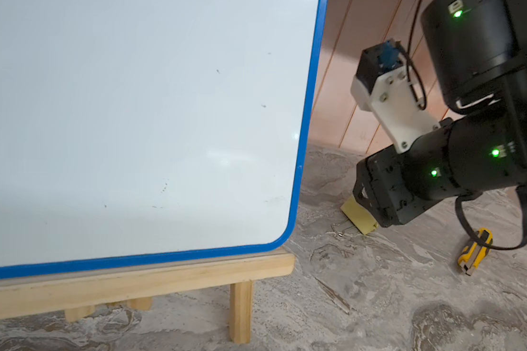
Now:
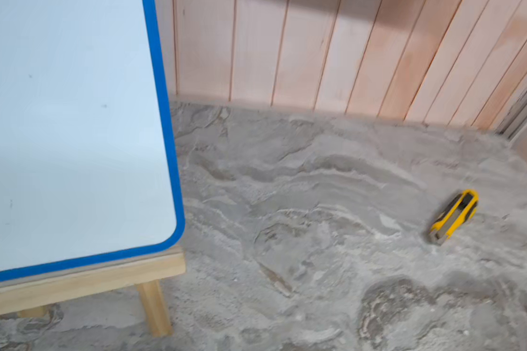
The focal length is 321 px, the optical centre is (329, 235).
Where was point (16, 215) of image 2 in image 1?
[168, 197]
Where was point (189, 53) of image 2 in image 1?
hidden
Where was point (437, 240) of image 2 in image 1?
[466, 271]
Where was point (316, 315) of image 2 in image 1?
[375, 333]
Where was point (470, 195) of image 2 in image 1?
[486, 232]
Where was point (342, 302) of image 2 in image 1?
[395, 322]
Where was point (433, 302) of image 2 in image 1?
[471, 327]
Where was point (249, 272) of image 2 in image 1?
[310, 288]
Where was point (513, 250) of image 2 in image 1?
[526, 285]
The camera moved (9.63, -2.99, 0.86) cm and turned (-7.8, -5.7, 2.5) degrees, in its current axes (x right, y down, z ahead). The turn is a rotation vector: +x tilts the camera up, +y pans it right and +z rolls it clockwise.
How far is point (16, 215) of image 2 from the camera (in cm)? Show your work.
In image 1: (168, 197)
Lens distortion: small
With the camera's turn undone = (168, 197) rotated by (7.8, 5.7, -2.5) degrees = (201, 161)
Parallax in x = 201 - 16 = 185 px
Pixels from centre = 201 - 329 = -128 px
Depth = (focal length * move right - pixels from centre * move ahead) / parallax = (321 * 9.63 - (-128) * 0.86) / 185 = (3091.23 - (-110.08)) / 185 = 3201.31 / 185 = 17.3 cm
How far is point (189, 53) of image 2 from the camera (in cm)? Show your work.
In image 1: hidden, so can't triangulate
Estimated depth ≈ 44.2 cm
